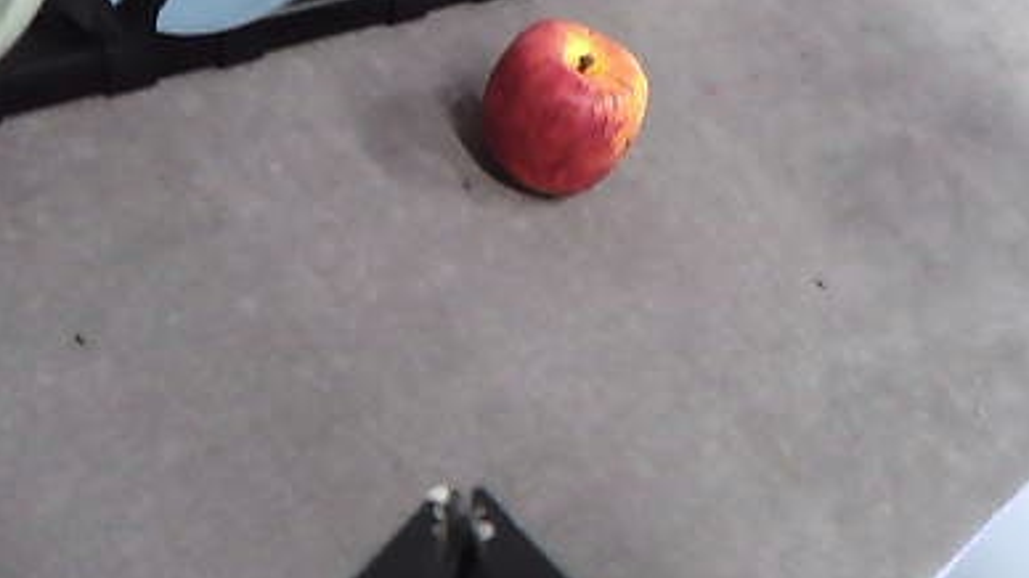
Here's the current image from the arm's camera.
Operator: in camera coordinates (x right, y down, z forward), what is the position of the apple? use cm.
Robot: (4.5, -8.5, 51.2)
